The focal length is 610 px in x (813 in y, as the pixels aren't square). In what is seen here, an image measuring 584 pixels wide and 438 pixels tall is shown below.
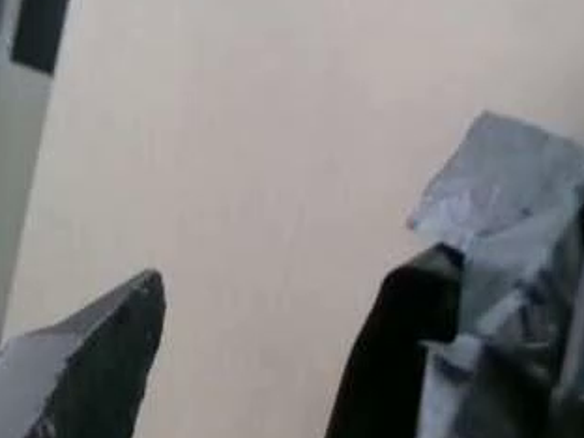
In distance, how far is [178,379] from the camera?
0.536m

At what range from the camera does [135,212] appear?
1.930 feet

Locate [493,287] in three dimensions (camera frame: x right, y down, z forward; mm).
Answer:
(89, 22, 259)

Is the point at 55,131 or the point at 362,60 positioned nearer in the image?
the point at 362,60

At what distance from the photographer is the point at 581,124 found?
0.373 metres

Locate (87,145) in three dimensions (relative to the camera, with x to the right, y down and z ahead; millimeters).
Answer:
(-203, -54, 636)

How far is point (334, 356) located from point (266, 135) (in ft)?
0.495

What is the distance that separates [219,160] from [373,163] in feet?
0.488

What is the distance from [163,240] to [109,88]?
0.141m

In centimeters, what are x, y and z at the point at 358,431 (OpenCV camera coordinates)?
(3.5, 8.3, 30.8)

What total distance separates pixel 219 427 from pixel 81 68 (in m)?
0.325

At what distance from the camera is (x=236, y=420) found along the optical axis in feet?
1.627

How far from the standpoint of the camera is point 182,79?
1.877ft

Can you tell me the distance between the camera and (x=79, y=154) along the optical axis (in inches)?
25.27

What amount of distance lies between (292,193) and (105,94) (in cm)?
24.3

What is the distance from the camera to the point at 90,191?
62.7cm

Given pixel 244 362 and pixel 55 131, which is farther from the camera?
pixel 55 131

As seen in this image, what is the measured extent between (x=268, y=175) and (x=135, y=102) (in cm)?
17.2

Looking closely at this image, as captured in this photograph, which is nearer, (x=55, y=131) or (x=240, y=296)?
(x=240, y=296)

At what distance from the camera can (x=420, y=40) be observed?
1.457 ft

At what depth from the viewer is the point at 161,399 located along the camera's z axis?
0.544m
